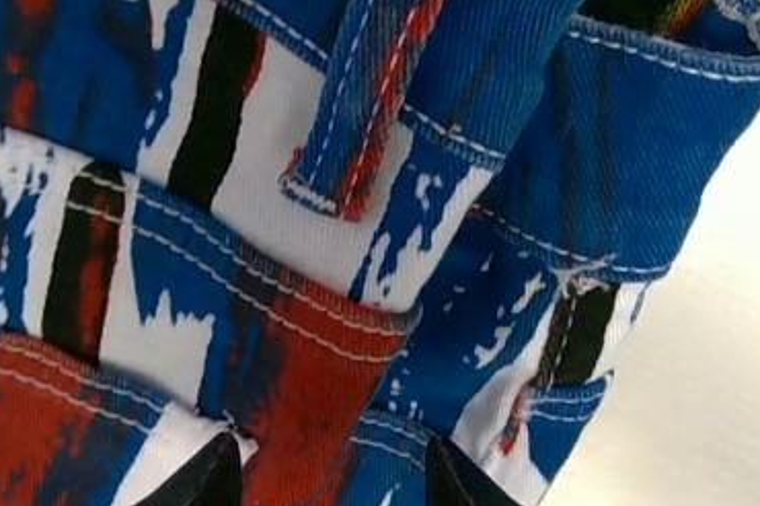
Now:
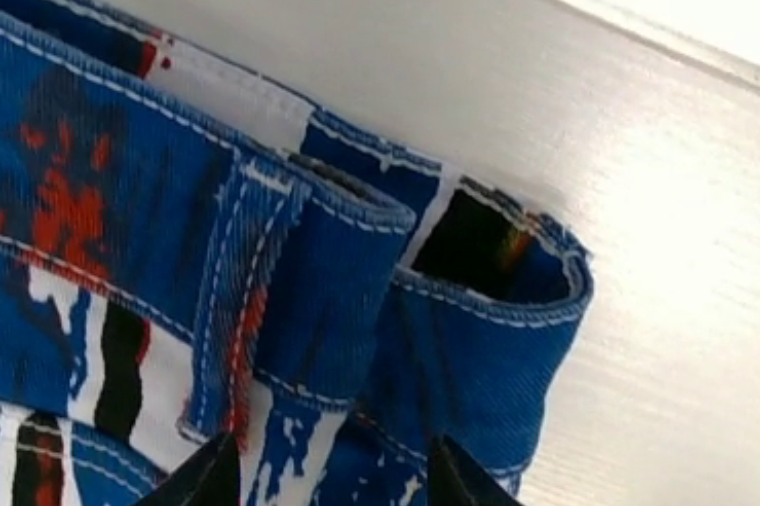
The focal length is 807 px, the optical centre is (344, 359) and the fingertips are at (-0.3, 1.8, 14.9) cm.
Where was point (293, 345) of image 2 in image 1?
[457, 69]
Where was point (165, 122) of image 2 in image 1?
out of view
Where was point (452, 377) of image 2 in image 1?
[611, 149]
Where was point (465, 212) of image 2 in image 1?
out of view
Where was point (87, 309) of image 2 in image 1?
[188, 16]
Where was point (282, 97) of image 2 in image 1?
out of view
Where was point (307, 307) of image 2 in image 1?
[482, 20]
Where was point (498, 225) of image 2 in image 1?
out of view
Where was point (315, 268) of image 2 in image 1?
out of view
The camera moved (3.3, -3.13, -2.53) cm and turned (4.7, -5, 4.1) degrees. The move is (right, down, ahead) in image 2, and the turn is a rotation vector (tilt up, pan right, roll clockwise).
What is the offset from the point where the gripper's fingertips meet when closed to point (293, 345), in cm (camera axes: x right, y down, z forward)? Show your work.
Same point in image 1: (457, 69)
Lens distortion: small
Corrected for the turn = (457, 69) rotated by (-4.7, 5, -4.1) degrees = (507, 128)
Shift in y = 128 - 345 = -217 px
Pixels from centre = 128 - 359 = -231 px
Depth = (focal length × move down - pixels from centre × move ahead) / shift = (807 × (-3.13) - (-231) × (-2.53)) / (-217) = (-2525.91 - 584.43) / (-217) = -3110.34 / (-217) = 14.3 cm
Right of the camera = (x - centre x) × depth / focal length = (293 - 344) × 14.3 / 807 = -0.9 cm
Down from the camera = (y - centre y) × depth / focal length = (345 - 359) × 14.3 / 807 = -0.2 cm
Offset = (right, down, depth) - fingertips = (-0.9, -0.2, 14.3) - (-0.3, 1.8, 14.9) = (-0.6, -2.0, -0.6) cm
Between the fingers? maybe
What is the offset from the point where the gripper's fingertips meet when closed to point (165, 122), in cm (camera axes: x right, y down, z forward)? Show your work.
Same point in image 1: out of view, so can't triangulate
Depth ≈ 13.4 cm
Right of the camera = (x - centre x) × depth / focal length = (165 - 344) × 13.4 / 807 = -3.0 cm
Down from the camera = (y - centre y) × depth / focal length = (122 - 359) × 13.4 / 807 = -3.9 cm
Offset = (right, down, depth) - fingertips = (-3.0, -3.9, 13.4) - (-0.3, 1.8, 14.9) = (-2.7, -5.7, -1.5) cm
Between the fingers? no
